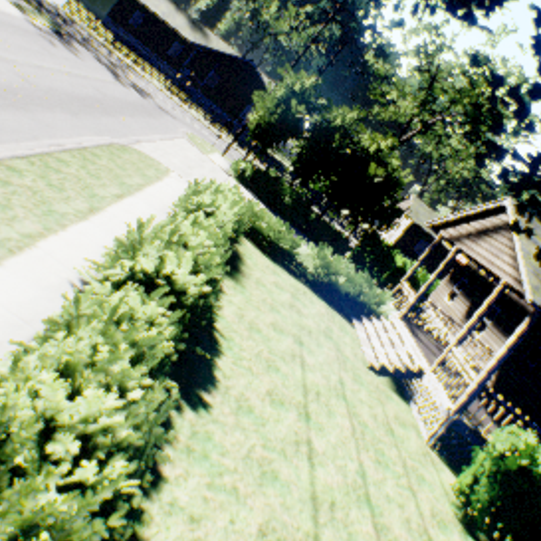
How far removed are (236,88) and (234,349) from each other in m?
56.9

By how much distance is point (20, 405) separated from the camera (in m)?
5.20

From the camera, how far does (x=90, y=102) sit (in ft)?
79.4

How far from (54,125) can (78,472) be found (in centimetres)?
1474

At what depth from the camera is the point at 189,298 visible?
1025cm

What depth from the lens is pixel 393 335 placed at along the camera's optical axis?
2139 centimetres

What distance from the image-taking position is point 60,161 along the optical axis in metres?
15.0

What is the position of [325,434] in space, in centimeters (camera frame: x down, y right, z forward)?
(300, 108, 1245)

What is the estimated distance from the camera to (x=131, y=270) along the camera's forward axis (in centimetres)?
985

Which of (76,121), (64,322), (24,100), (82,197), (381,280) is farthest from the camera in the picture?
(381,280)

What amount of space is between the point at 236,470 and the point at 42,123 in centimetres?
1185

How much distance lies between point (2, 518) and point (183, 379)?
6228mm

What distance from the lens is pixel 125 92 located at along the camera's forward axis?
33.4m

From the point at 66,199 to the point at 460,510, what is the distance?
33.8 feet

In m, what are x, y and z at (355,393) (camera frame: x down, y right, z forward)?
(2.91, 2.14, 16.05)

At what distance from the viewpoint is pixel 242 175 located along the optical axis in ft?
112

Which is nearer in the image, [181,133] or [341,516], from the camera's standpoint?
[341,516]

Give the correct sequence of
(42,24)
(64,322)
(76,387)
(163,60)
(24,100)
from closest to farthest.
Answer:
(76,387), (64,322), (24,100), (42,24), (163,60)

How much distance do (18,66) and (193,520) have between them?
18064mm

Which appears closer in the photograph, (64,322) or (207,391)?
(64,322)

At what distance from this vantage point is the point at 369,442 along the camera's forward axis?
13743mm

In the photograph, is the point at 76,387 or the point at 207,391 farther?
the point at 207,391

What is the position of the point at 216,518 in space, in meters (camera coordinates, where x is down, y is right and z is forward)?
(2.83, -0.60, 7.97)
